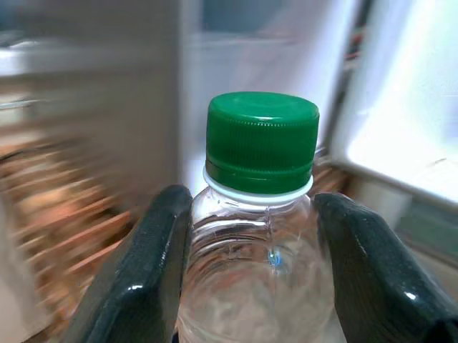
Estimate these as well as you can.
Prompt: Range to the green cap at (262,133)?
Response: 2.7 inches

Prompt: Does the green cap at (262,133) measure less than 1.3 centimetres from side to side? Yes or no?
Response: no

